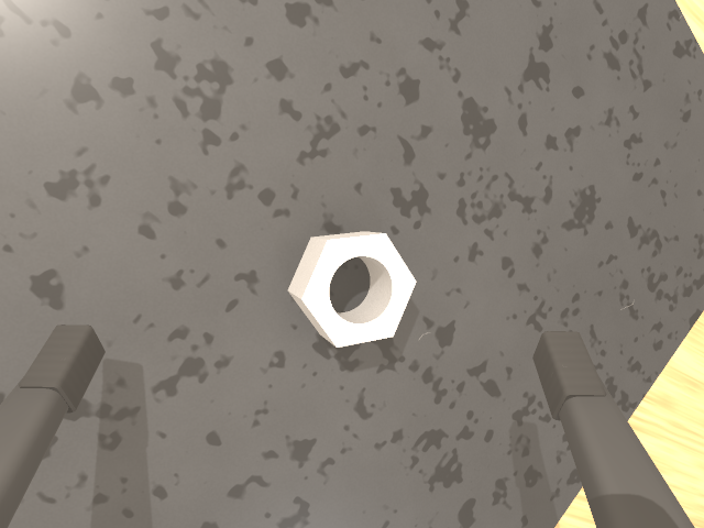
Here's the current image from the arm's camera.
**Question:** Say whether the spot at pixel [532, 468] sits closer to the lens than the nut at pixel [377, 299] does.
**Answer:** no

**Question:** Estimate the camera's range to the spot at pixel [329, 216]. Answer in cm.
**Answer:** 15.5

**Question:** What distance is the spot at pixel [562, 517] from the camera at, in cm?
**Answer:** 20.6

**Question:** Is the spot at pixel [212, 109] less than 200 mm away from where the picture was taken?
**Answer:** yes

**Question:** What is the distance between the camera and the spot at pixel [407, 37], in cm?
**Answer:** 15.8

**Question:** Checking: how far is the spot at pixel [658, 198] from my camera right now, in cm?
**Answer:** 20.8

